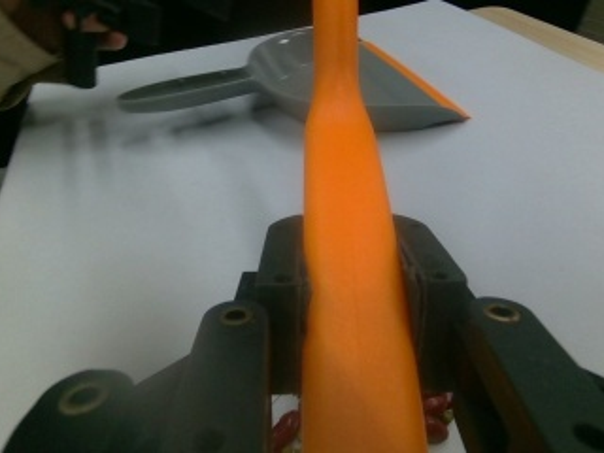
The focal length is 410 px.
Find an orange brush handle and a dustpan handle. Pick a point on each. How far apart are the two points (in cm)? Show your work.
Orange brush handle: at (361, 391), depth ~ 7.1 cm
Dustpan handle: at (187, 91), depth ~ 30.7 cm
Gap in the image plane ~ 16.3 cm
Depth gap = 30.7 - 7.1 = 23.6 cm
Distance = sqrt(gap in the image plane**2 + depth gap**2) = sqrt(16.3**2 + 23.6**2) = 28.7 cm
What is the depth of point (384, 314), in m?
0.08
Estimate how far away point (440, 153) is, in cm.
28.8
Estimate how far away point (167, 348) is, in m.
0.19
